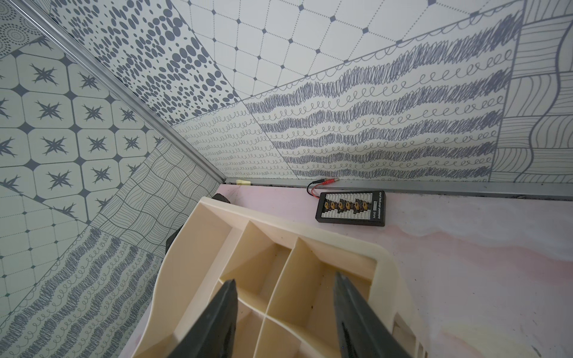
What advance is still needed to bring the fingertips level with the small black connector board seen at (352,207), in millimetres? Leave out the unit.
291
Should the TCP slide left or right to align with the small black connector board seen at (352,207)?
right
